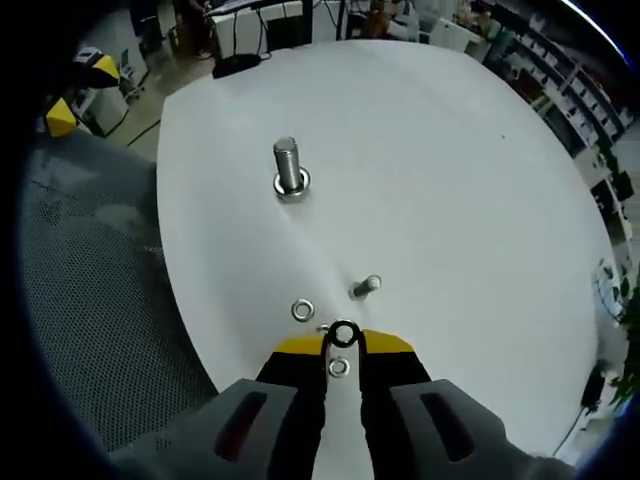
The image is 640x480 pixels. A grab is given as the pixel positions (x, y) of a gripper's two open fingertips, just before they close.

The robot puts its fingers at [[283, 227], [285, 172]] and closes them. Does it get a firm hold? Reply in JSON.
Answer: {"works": false, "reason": "finger_hits_object"}

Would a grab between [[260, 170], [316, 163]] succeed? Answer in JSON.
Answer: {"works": true}

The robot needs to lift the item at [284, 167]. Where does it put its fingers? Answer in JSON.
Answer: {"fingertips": [[266, 173], [311, 164]]}

